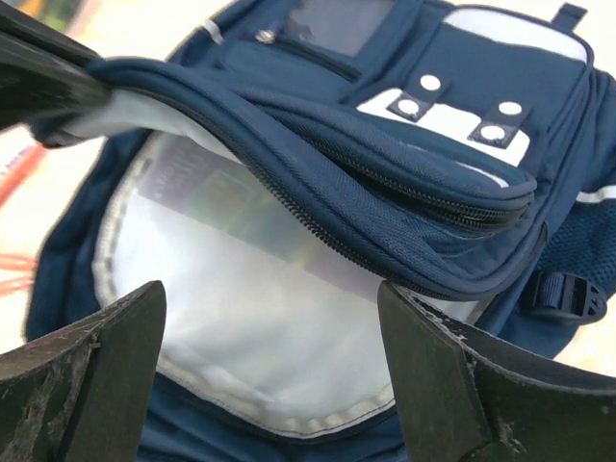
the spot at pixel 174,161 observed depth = 299 mm
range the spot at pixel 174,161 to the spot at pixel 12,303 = 180 mm
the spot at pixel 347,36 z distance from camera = 346 mm
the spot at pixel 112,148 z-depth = 319 mm
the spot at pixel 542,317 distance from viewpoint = 239 mm
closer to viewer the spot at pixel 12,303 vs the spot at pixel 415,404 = the spot at pixel 415,404
